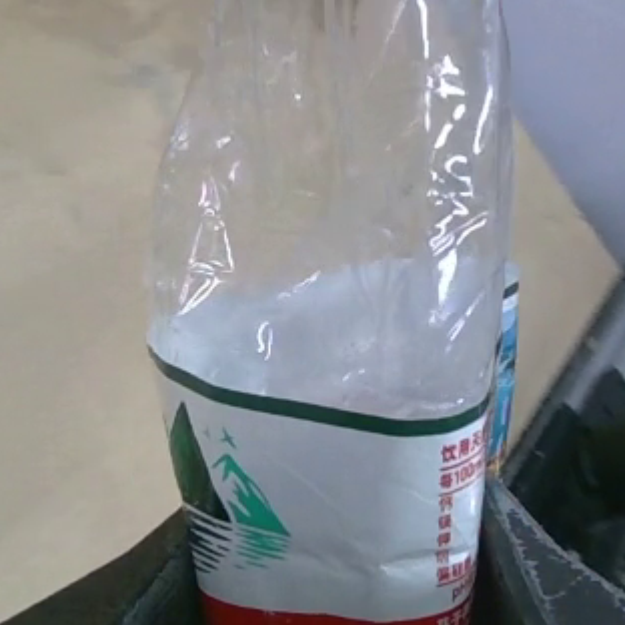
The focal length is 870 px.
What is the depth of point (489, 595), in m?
0.099
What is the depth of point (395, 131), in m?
0.099
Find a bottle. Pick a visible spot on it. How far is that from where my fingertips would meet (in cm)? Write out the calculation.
Where the fingertips would meet: pixel (359, 491), depth ~ 14.8 cm
Bottle: pixel (333, 365), depth ~ 9.7 cm
Ahead = object depth - fingertip depth = 9.7 - 14.8 = -5.1 cm
Right of the fingertips ~ 0.0 cm
Down from the fingertips ~ -2.2 cm
Straight-line distance = sqrt(ahead**2 + right**2 + down**2) = sqrt((-5.1)**2 + 0.0**2 + (-2.2)**2) = 5.6 cm
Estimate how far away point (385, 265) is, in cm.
9.8
